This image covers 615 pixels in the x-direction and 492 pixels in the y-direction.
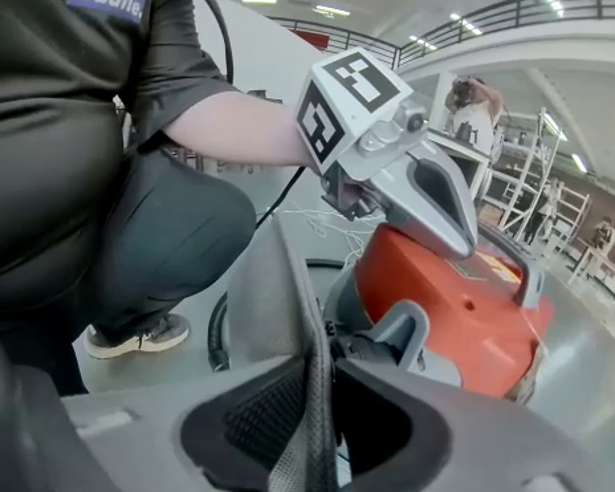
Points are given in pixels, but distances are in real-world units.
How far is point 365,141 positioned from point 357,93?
3.6 centimetres

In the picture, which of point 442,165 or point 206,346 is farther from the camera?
point 206,346

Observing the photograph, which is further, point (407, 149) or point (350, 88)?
point (407, 149)

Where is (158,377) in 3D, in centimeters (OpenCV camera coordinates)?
(-35.4, 29.9, 35.5)

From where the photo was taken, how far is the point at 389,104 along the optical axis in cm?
12.6

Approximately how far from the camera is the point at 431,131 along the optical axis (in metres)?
1.073

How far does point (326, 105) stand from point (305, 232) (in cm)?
92.5

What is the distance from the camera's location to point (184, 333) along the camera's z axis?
1.469ft

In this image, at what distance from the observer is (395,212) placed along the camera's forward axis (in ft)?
0.507

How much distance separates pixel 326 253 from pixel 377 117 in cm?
78.0

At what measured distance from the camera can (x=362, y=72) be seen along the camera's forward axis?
124 millimetres

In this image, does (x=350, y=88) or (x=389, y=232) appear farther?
(x=389, y=232)

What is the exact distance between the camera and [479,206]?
2106mm

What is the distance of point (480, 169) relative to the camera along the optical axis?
119.7 centimetres

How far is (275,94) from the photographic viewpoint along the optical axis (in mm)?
2963

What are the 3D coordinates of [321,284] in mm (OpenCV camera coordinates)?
(49, 137, 703)

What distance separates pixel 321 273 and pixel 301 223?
0.463 m
